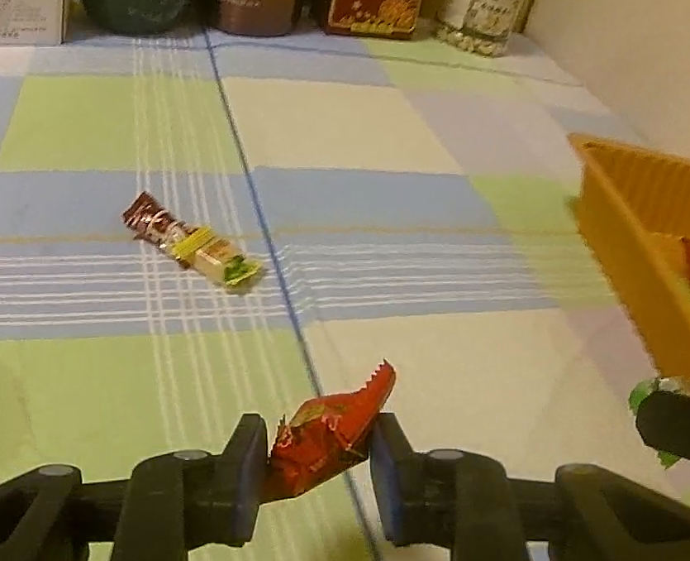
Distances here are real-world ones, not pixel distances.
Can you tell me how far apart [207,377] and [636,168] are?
0.374 meters

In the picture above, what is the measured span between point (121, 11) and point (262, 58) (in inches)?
5.87

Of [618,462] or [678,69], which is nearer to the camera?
[618,462]

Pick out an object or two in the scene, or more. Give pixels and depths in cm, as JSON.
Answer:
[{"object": "red candy", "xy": [330, 429], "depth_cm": 14.7}]

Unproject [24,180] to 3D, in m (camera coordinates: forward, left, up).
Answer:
(0.367, 0.211, 0.066)

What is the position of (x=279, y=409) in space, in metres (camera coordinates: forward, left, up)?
(0.292, 0.031, -0.062)

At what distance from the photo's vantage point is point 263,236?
15.19 inches

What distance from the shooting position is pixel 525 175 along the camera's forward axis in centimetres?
51.5

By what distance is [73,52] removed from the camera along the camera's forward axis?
51.3 cm

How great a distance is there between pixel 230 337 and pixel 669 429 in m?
0.218

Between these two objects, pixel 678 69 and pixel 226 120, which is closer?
pixel 226 120

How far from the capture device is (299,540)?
0.244m

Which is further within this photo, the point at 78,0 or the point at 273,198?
the point at 78,0

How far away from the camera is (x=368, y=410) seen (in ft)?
0.501

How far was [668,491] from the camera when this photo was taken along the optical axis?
0.969ft

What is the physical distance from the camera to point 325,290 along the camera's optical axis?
0.359 m

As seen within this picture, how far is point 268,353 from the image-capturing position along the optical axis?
12.45 inches

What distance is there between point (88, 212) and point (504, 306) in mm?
267
